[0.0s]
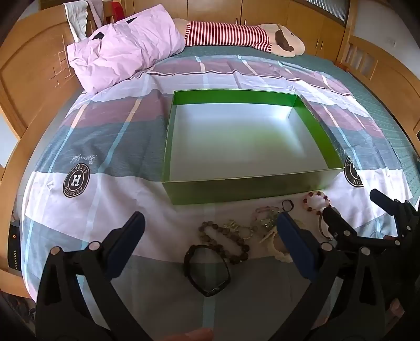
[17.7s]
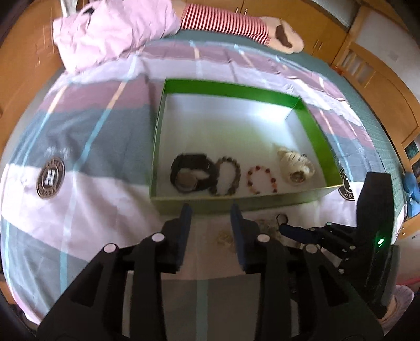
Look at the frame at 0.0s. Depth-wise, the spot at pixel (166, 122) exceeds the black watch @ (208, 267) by 15.5 centimetres.
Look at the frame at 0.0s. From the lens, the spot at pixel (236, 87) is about 44.5 centimetres away.
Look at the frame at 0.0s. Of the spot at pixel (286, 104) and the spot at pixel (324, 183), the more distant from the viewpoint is the spot at pixel (286, 104).
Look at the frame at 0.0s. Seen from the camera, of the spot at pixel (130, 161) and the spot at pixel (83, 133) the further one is the spot at pixel (83, 133).
